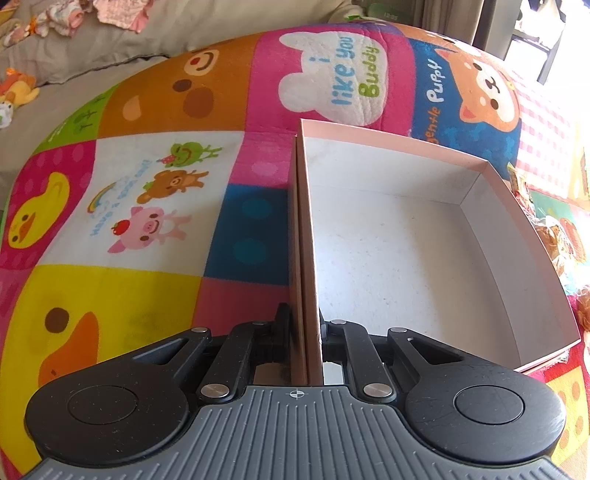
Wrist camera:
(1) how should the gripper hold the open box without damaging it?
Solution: Pinch one wall gently, keep it level
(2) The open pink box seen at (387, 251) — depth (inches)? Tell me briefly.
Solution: Around 7.8 inches.
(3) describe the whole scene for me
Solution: The gripper is right up against an empty open box, with one wall of the box between its fingers. The box sits on a bright patchwork surface printed with cartoon animals. Shiny wrapped things are partly visible on the right, and a pale cushioned surface with a toy and fabric is at the back.
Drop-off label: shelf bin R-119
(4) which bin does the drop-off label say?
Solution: R-119
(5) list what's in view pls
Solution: An open box with a white interior, a colourful cartoon-animal mat, some shiny wrapped items at the right edge, and a soft toy and fabric at the upper left.
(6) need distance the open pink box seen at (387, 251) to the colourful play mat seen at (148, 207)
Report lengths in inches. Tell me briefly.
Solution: Best guess: 8.0 inches.
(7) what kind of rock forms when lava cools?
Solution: Igneous rock
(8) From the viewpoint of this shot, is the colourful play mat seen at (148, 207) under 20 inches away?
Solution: yes
